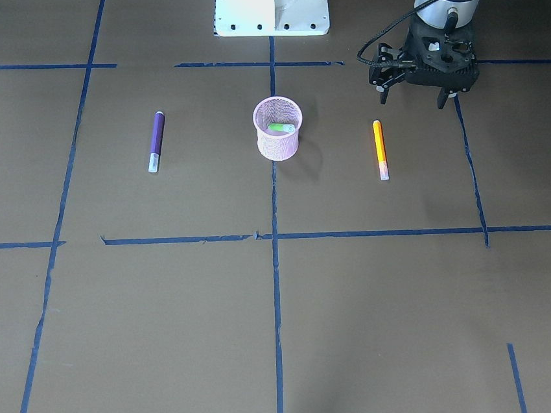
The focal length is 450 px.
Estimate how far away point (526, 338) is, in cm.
77.9
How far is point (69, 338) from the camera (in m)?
0.750
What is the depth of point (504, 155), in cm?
92.8
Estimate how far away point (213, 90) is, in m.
0.965
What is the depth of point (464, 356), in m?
0.761
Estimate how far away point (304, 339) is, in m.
0.762
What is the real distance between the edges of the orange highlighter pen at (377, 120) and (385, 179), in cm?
13.2
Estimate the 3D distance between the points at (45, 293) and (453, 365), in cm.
71.1
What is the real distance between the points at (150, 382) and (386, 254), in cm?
45.8
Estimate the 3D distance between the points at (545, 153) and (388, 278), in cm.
43.9
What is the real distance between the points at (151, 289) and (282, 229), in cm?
25.5
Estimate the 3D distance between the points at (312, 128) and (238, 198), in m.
0.215
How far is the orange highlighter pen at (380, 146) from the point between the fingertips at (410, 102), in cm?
20.2
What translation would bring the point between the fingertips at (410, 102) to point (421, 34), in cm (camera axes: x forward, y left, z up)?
-16.4, 2.5, 5.6
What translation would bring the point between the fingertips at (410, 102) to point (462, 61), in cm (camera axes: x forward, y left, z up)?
-18.7, -1.8, 1.6
